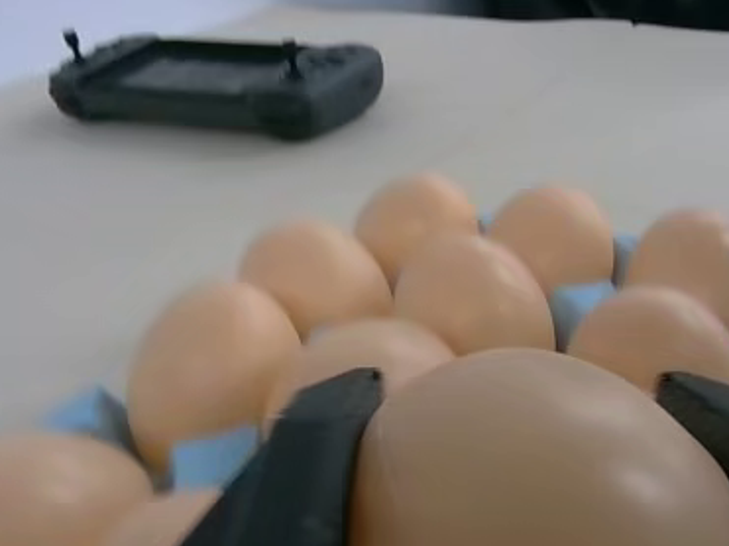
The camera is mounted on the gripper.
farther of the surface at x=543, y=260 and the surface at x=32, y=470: the surface at x=543, y=260
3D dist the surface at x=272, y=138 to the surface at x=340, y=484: 0.478 metres
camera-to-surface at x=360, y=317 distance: 0.225 metres
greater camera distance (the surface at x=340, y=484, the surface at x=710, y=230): the surface at x=710, y=230
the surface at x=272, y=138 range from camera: 0.534 metres
